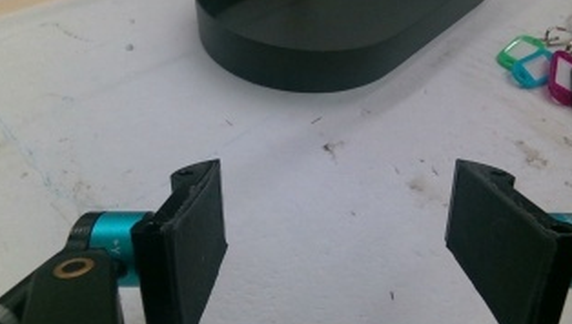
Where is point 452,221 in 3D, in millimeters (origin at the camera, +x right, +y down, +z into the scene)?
(48, 17, 111)

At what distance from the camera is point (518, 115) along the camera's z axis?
241 mm

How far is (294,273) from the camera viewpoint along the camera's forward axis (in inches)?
6.56

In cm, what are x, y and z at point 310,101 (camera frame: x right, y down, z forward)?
(1.5, -3.7, 24.2)

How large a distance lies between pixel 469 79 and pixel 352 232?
0.15 metres

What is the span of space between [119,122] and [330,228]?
0.433 ft

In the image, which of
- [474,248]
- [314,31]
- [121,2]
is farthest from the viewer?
[121,2]

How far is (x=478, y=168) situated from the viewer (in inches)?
3.84

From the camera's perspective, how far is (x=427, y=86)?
0.26 meters

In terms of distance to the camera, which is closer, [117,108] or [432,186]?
[432,186]

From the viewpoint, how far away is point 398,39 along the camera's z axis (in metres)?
0.25

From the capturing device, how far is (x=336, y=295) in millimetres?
160

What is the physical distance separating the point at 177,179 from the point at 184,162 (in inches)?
4.40

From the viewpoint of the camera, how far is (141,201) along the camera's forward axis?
190 millimetres

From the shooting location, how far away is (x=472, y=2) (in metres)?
0.32

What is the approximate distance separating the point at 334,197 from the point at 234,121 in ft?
0.25

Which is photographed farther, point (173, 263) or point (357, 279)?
point (357, 279)

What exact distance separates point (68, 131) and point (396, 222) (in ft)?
0.59

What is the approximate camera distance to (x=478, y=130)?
23.0 cm

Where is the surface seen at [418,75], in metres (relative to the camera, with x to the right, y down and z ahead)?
(0.089, -0.058, 0.264)

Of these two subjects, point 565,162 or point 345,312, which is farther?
point 565,162

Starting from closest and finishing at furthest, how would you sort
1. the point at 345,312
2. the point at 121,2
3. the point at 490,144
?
1. the point at 345,312
2. the point at 490,144
3. the point at 121,2
